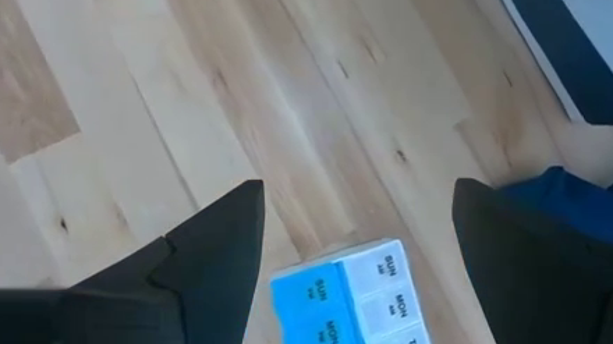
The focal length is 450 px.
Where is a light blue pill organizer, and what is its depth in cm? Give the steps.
Position in the image: (348, 304)
Edges: (281, 334), (418, 300)
Span in pixels = sqrt((418 - 281)**2 + (334 - 300)**2) = 141 px
Physical span ~ 8.9 cm
Distance from the camera = focal length * physical span / span in pixels = 450 * 8.9 / 141 = 28.4 cm
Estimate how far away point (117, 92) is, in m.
0.305
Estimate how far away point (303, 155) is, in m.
0.326
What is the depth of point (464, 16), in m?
0.378
